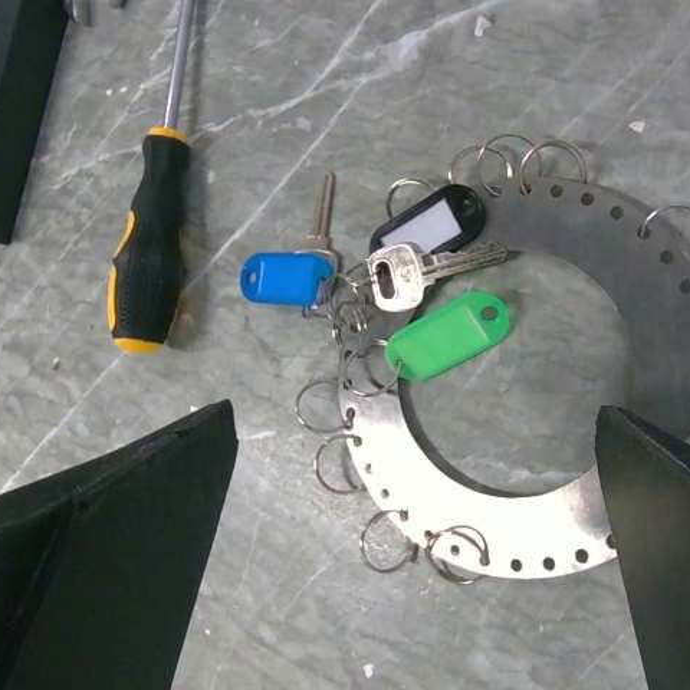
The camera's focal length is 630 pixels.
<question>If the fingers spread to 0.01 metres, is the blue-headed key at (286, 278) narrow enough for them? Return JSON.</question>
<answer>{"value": false}</answer>
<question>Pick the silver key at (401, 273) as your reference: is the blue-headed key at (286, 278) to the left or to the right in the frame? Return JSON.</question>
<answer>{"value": "left"}</answer>
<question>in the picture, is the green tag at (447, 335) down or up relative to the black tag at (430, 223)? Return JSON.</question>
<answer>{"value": "down"}</answer>
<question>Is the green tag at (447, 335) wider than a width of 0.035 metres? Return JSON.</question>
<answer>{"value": false}</answer>
